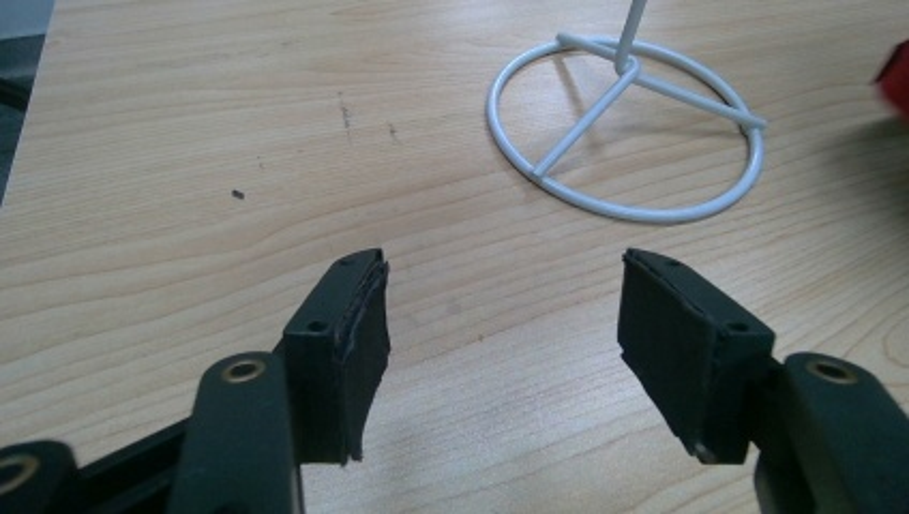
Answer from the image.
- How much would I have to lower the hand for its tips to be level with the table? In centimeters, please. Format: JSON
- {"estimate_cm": 5.7}
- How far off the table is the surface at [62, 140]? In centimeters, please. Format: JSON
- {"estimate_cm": 0.0}
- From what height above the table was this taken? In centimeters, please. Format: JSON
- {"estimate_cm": 15.5}
